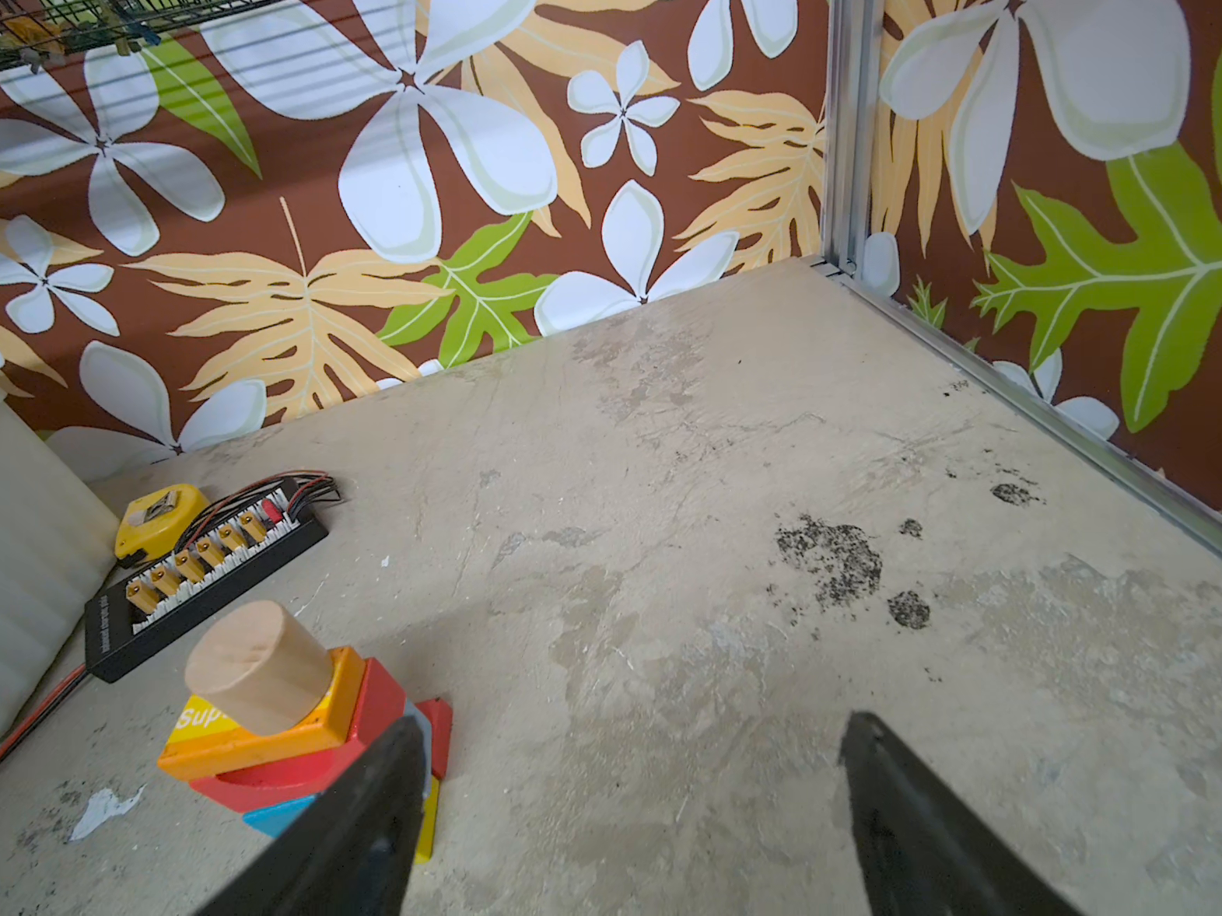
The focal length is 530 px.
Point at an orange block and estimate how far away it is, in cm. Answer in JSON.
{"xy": [209, 746], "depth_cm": 17.3}
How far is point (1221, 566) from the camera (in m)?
0.238
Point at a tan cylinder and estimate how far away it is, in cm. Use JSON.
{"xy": [256, 665], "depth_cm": 15.5}
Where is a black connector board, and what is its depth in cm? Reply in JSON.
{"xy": [116, 648], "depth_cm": 31.3}
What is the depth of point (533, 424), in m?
0.424
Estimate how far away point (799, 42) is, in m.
0.472
